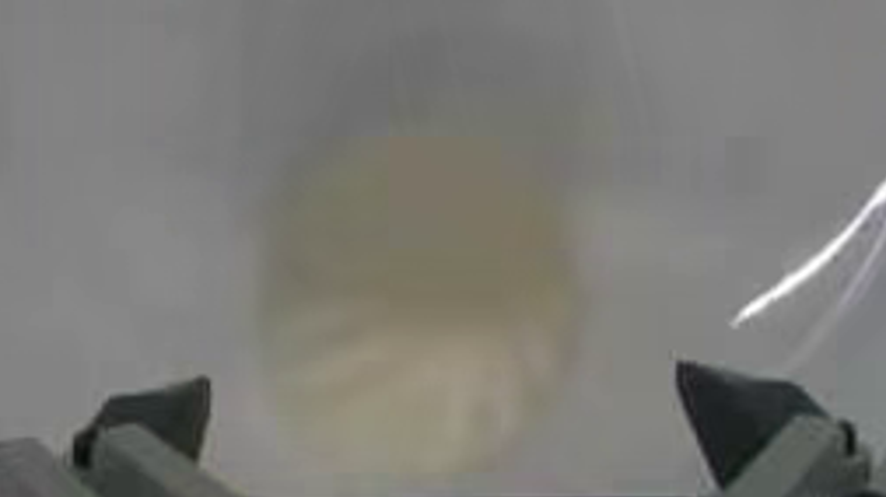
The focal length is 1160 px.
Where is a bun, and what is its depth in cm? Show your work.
Location: (418, 306)
Opposite edges: (420, 127), (420, 474)
Span in the image = 474 - 127 = 347 px
Physical span ~ 8.8 cm
Distance = focal length * physical span / span in the image = 1160 * 8.8 / 347 = 29.4 cm
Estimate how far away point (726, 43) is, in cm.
30.4
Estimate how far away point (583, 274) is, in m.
0.301
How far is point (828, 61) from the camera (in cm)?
31.0
